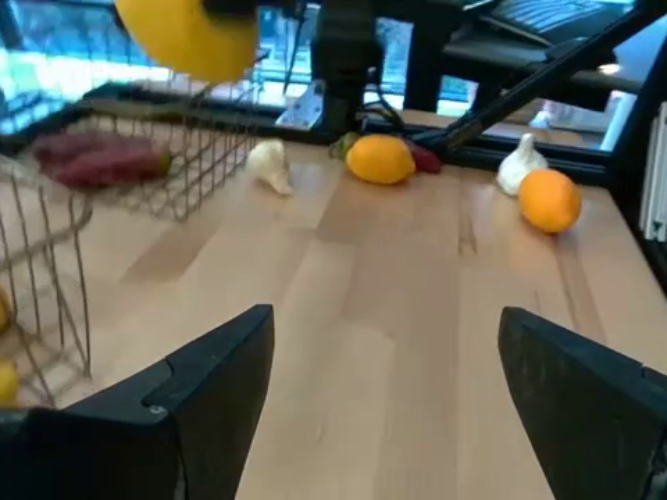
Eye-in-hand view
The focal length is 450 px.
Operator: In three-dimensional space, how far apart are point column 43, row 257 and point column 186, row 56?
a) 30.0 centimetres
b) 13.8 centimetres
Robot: a
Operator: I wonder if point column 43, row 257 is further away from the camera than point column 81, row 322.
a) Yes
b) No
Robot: a
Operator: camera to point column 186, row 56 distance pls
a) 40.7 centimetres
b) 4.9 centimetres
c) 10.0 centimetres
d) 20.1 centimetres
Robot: d
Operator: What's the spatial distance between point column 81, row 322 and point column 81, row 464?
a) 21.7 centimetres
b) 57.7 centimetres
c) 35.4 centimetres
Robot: c
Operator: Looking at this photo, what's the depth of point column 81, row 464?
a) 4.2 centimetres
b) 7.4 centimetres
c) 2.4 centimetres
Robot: a
